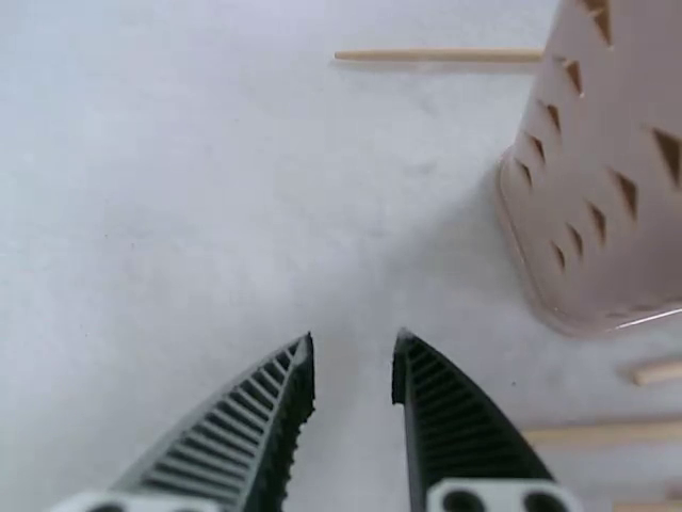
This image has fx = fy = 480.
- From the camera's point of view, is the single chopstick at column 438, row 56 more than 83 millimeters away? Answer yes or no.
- Yes.
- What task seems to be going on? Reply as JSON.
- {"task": "picking up wooden sticks, perhaps to put them in the container"}
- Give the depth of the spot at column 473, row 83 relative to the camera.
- It's roughly 194 millimeters from the lens.
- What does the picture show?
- A dark two-fingered gripper is open above a pale surface, near a light pinkish container with triangular holes and several thin wooden sticks.
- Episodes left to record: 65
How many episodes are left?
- 65 episodes
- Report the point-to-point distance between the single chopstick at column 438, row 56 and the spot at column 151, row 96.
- approx 123 millimeters
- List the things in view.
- Two gripper fingers, a pinkish container with triangular holes, some thin wooden sticks and a pale surface.
